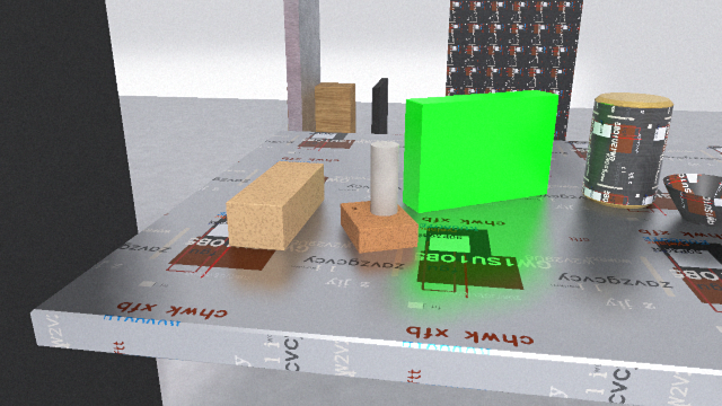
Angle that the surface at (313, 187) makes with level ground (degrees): 90
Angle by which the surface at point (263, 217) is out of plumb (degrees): 0
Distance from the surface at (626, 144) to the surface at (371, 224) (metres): 0.278
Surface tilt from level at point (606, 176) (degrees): 90
